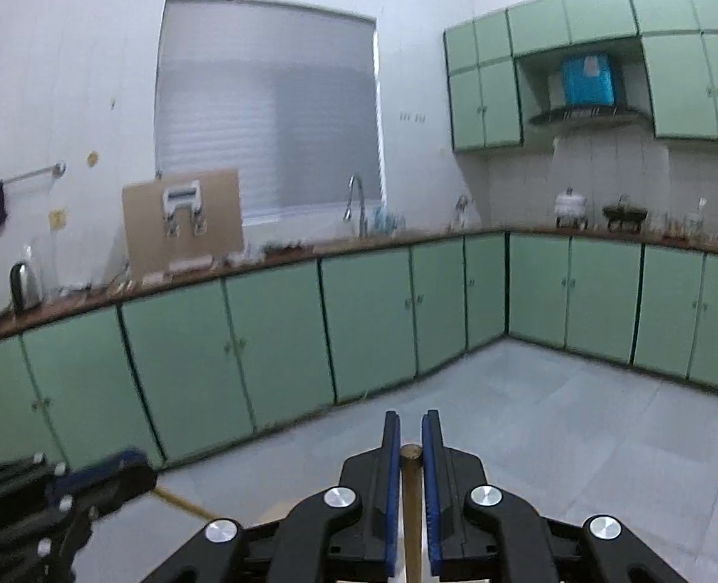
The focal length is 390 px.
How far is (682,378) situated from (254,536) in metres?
2.317

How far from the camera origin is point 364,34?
222.4cm

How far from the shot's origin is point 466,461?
0.299ft

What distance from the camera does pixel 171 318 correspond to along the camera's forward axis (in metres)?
1.363

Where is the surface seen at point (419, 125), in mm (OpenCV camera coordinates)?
(405, -1213, 2585)

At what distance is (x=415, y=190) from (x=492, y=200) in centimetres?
84.0

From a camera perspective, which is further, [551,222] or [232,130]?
[551,222]

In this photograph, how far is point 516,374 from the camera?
200.6 centimetres

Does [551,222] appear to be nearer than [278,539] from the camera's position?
No

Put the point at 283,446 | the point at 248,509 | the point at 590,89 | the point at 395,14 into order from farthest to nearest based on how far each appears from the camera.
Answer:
the point at 395,14 → the point at 590,89 → the point at 283,446 → the point at 248,509

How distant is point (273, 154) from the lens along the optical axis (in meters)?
2.060

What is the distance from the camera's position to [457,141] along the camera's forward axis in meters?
2.728

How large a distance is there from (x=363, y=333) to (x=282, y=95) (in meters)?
1.442

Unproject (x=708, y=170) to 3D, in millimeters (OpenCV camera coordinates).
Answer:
(2076, -821, 1532)

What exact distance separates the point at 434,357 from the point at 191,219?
1.478 meters

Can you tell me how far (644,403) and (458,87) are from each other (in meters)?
2.494

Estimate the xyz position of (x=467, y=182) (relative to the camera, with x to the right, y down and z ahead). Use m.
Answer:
(0.850, -0.891, 2.921)

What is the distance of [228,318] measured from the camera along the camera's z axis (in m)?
1.496

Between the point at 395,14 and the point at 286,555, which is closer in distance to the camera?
the point at 286,555

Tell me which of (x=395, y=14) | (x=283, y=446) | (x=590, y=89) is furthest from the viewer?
(x=395, y=14)

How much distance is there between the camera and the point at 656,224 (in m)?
1.640

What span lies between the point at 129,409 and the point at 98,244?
2.721 feet

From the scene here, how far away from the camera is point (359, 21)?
2183mm
